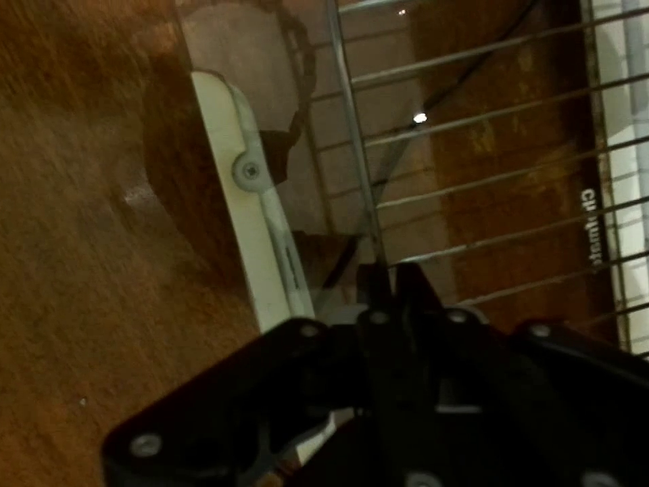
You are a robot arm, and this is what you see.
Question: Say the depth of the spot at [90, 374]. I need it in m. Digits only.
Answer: 0.218

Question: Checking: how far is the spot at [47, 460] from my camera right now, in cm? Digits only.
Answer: 22.0

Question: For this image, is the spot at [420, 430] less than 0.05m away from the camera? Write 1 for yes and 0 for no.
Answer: 0

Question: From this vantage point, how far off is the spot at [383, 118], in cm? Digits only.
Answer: 22.8

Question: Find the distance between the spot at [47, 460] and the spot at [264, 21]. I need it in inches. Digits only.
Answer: 8.6

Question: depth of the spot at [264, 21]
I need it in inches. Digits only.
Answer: 8.2

